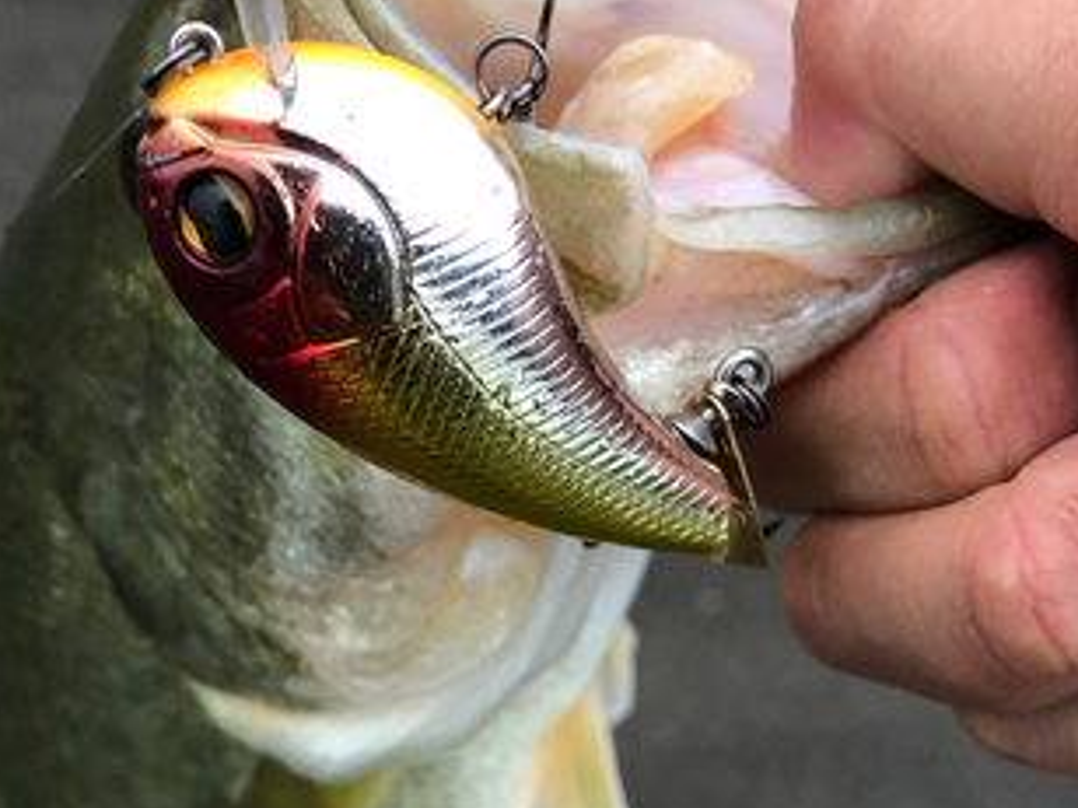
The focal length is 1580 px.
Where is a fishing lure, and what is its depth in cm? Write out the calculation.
Location: (411, 278)
Edge pixels: (173, 40), (761, 557)
Apparent size = √((761 - 173)² + (557 - 40)²) = 783 px
True size ≈ 6.7 cm
Distance = focal length · true size / apparent size = 1580 · 6.7 / 783 = 13.5 cm
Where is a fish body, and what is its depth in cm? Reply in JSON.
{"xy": [271, 564], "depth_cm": 21.1}
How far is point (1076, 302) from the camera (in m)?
0.185
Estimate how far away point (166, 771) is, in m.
0.270
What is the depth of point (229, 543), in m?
0.212
